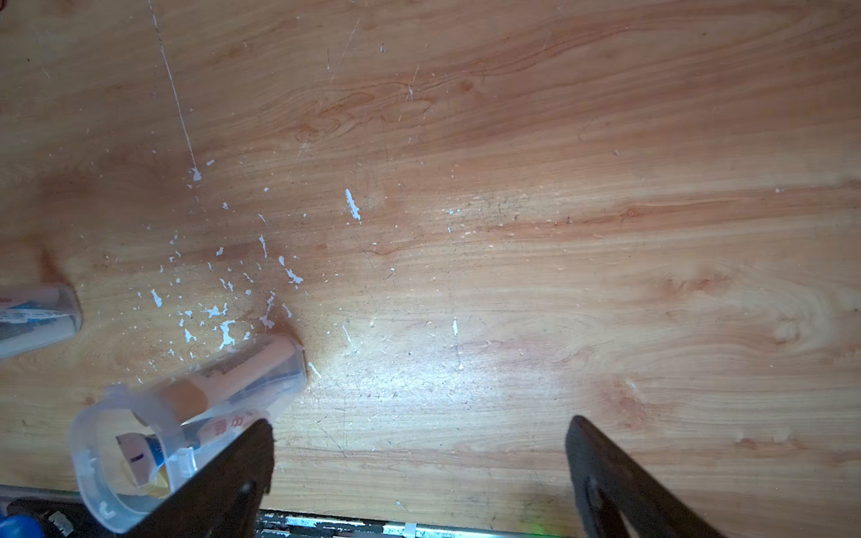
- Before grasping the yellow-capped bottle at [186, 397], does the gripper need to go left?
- Yes
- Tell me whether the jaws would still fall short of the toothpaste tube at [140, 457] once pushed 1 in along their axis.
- Yes
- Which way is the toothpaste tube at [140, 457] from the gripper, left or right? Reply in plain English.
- Relative to my fingers, the toothpaste tube at [140, 457] is on my left.
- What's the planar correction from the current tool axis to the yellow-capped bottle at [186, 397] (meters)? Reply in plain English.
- To line the gripper up with the yellow-capped bottle at [186, 397] in its own frame, it should move 0.153 m to the left and 0.072 m down.
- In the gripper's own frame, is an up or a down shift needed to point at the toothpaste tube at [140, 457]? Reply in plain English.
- In the gripper's frame, pointing straight at the toothpaste tube at [140, 457] requires the gripper to move down.
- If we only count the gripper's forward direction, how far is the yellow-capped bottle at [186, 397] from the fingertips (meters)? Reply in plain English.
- In the pointing direction, the distance still to close between the jaws and the yellow-capped bottle at [186, 397] is 0.074 m.
